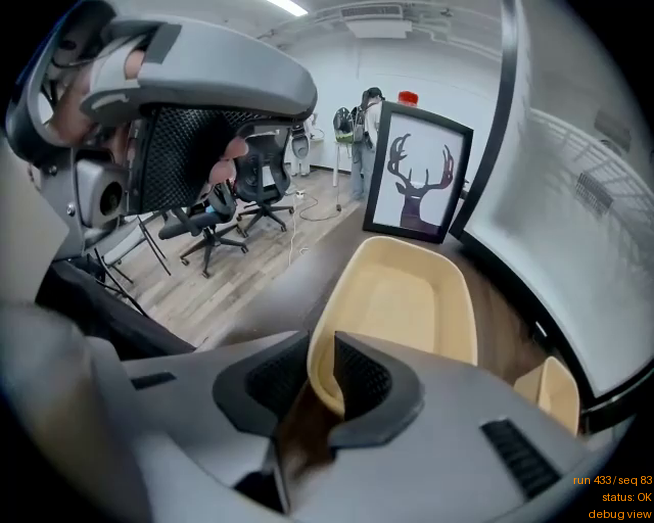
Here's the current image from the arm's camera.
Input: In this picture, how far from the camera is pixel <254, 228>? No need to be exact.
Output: Approximately 1.6 m.
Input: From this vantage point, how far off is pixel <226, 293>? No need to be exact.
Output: Approximately 1.0 m.
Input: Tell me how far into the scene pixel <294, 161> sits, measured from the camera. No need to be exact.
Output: Approximately 2.8 m.
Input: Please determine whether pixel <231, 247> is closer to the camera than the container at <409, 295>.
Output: No.
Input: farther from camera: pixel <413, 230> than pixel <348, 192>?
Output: No.
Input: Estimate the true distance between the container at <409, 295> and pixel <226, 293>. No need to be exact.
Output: Approximately 1.2 m.
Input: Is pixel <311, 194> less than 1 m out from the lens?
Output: No.
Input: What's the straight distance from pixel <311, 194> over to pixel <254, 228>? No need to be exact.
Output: Approximately 1.1 m.
